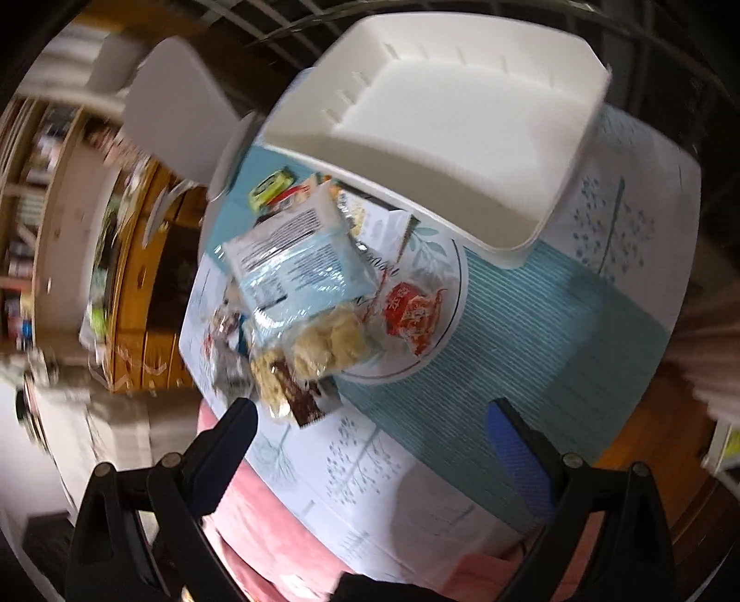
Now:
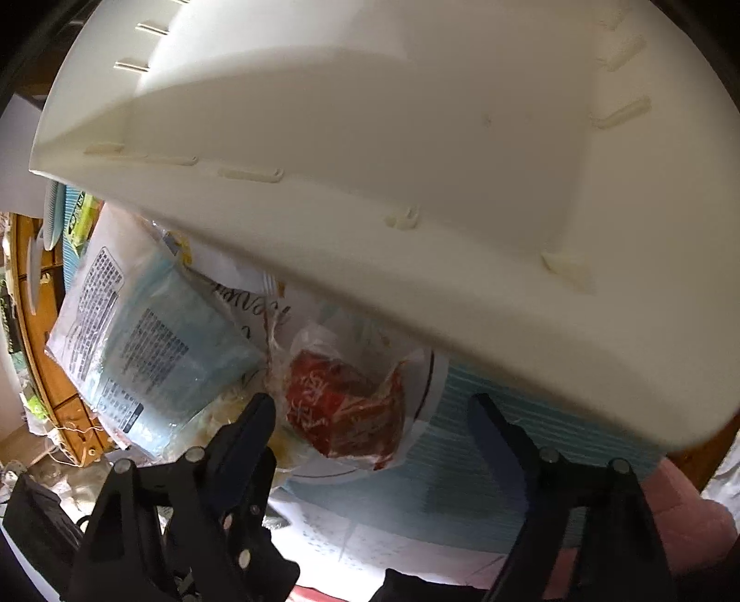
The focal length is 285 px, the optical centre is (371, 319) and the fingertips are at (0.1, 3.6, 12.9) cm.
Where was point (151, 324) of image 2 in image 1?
[327, 252]
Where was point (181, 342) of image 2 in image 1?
[339, 265]
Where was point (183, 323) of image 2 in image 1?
[344, 257]
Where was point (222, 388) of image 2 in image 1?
[343, 300]
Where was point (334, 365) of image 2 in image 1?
[415, 286]
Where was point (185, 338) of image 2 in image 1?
[342, 264]
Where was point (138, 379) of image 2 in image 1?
[297, 279]
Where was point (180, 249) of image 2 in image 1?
[354, 227]
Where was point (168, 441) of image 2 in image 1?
[290, 322]
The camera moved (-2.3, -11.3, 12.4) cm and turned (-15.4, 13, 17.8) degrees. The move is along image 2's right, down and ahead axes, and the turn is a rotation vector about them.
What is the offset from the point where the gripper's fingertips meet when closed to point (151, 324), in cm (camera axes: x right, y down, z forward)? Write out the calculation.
Same point in image 1: (327, 252)
Lens distortion: significant, but it mostly cancels in the depth
Corrected for the turn = (327, 252) rotated by (15.4, -13, -17.8) degrees = (213, 187)
Parallax in y = 187 - 324 = -137 px
Pixels from centre = 187 - 319 = -132 px
Depth = (focal length * move down - pixels from centre * move ahead) / parallax = (285 * (-11.3) - (-132) * 12.4) / (-137) = (-3220.5 - (-1636.8)) / (-137) = -1583.7 / (-137) = 11.6 cm
Right of the camera ≈ -11.6 cm
Down from the camera ≈ 0.3 cm
Offset = (right, down, depth) - fingertips = (-11.6, 0.3, 11.6) - (0.1, 3.6, 12.9) = (-11.7, -3.3, -1.3) cm
Between the fingers? no
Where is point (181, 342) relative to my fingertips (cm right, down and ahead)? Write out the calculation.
Same point in image 1: (339, 265)
Lens distortion: significant, but it mostly cancels in the depth
Corrected for the turn = (339, 265) rotated by (15.4, -13, -17.8) degrees = (234, 200)
Parallax in y = 200 - 342 = -142 px
Pixels from centre = 200 - 319 = -119 px
Depth = (focal length * move down - pixels from centre * move ahead) / parallax = (285 * (-11.3) - (-119) * 12.4) / (-142) = (-3220.5 - (-1475.6)) / (-142) = -1744.9 / (-142) = 12.3 cm
Right of the camera ≈ -9.8 cm
Down from the camera ≈ 1.2 cm
Offset = (right, down, depth) - fingertips = (-9.8, 1.2, 12.3) - (0.1, 3.6, 12.9) = (-9.9, -2.4, -0.6) cm
Between the fingers? no
